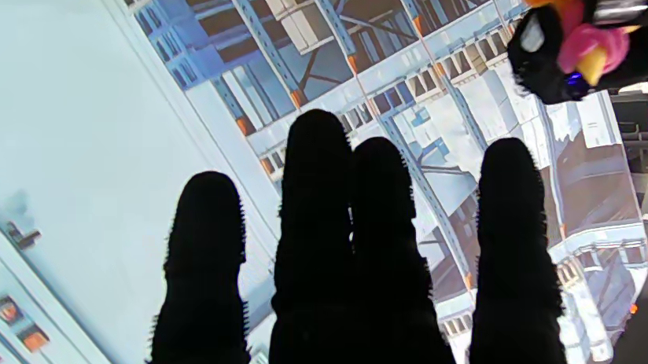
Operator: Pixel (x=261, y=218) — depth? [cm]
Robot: 47.3 centimetres
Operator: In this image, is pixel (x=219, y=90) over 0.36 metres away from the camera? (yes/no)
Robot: yes
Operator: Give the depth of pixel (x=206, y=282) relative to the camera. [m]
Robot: 0.111 metres
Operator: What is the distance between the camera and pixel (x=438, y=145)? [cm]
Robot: 61.5 centimetres
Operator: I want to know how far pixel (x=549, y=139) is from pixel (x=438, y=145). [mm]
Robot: 358 millimetres
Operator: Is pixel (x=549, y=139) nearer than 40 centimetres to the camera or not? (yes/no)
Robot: no
